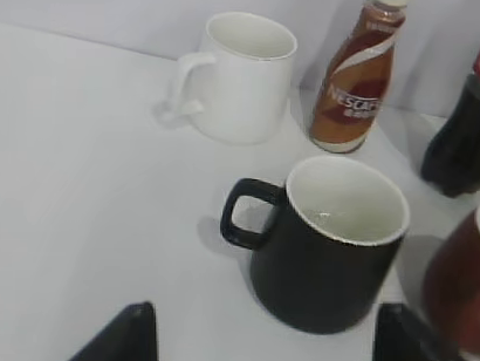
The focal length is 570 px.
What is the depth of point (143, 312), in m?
0.11
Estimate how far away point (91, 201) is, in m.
0.42
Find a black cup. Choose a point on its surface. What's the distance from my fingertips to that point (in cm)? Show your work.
Where the fingertips would meet: pixel (265, 360), depth ≈ 12.0 cm
Black cup: pixel (326, 247), depth ≈ 33.0 cm
Ahead = object depth − fingertip depth = 33.0 − 12.0 = 21.0 cm
Right of the fingertips ≈ 4.0 cm
Down from the fingertips ≈ -0.2 cm
Total distance = √(ahead² + right² + down²) = √(21.0² + 4.0² + (-0.2)²) = 21.4 cm
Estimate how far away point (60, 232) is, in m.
0.40
